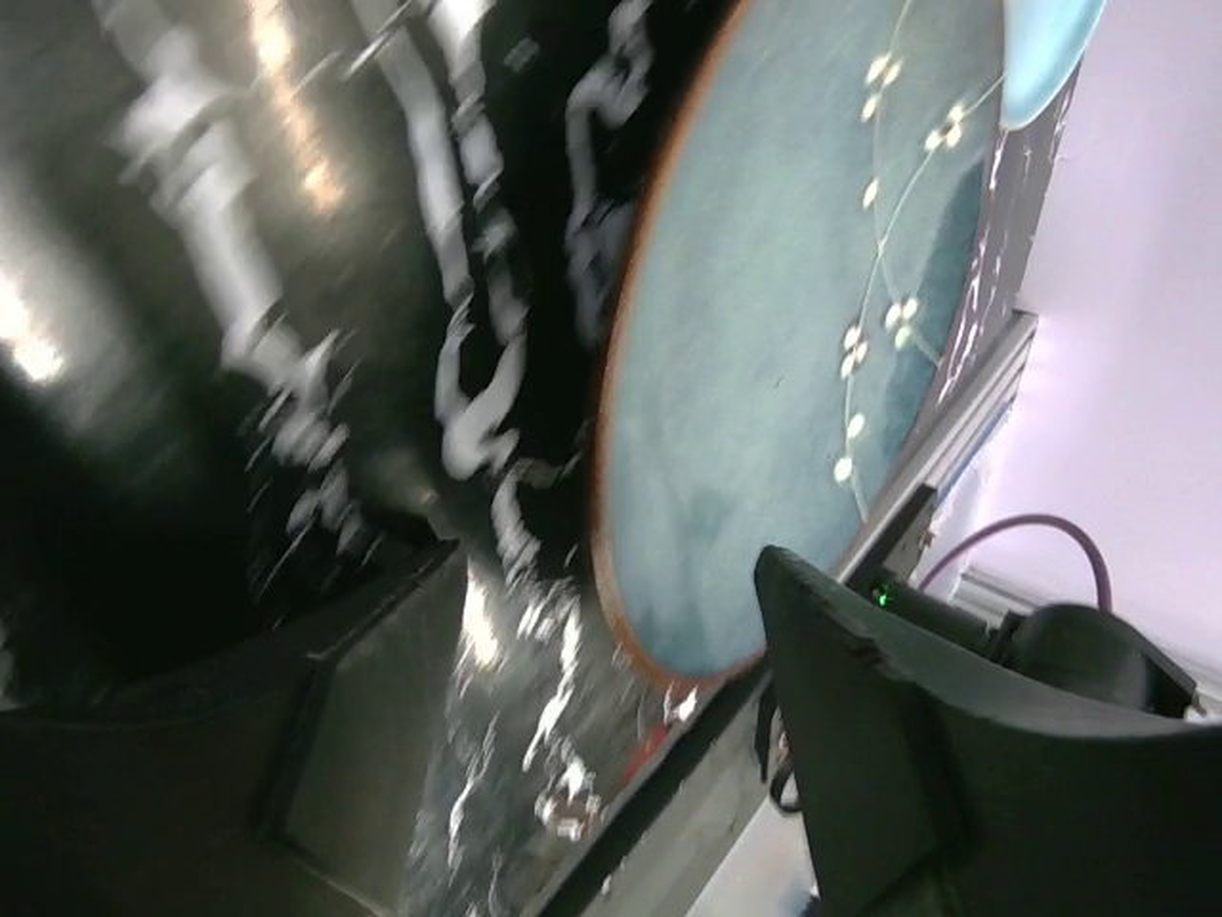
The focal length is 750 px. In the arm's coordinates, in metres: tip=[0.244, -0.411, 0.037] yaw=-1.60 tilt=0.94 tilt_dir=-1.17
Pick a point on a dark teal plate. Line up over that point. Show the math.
Dark teal plate: at (795, 281)
Going straight down, the gripper lands at: (604, 562)
Error right in the image ≈ 0.104 m
Error up in the image ≈ 0.031 m
Image right, in the arm's axes = (cos(yaw), sin(yaw)) = (cos(-1.60), sin(-1.60)) = (-0.029, -1.000)
Image up, in the arm's axes = (-sin(yaw), cos(yaw)) = (1.000, -0.029)
Move = error right · image right + error up · image up = 0.104 · (-0.029, -1.000) + 0.031 · (1.000, -0.029) = (0.028, -0.105) m
Goal = tip + move = (0.244, -0.411) + (0.028, -0.105) = (0.272, -0.516) m
Length of the move = √(0.028² + (-0.105)²) = 0.109 m
Lined up already (within 0.02 m)? 0.109 ≥ 0.02, so no
